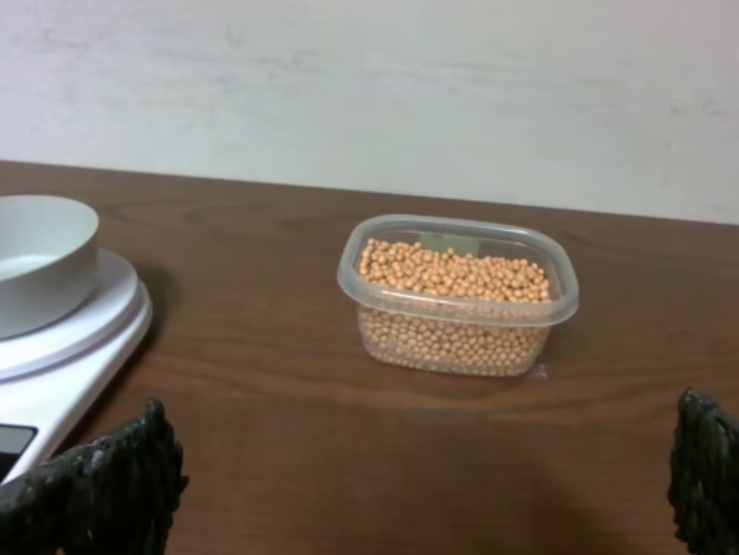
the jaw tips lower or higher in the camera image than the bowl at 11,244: lower
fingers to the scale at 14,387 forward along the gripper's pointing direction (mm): 153
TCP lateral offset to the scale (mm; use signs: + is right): -226
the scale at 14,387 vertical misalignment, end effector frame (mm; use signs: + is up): -101
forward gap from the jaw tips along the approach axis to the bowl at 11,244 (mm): 247
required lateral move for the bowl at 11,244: left
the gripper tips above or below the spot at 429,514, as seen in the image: above
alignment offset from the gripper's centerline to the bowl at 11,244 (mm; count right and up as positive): (-282, -52)
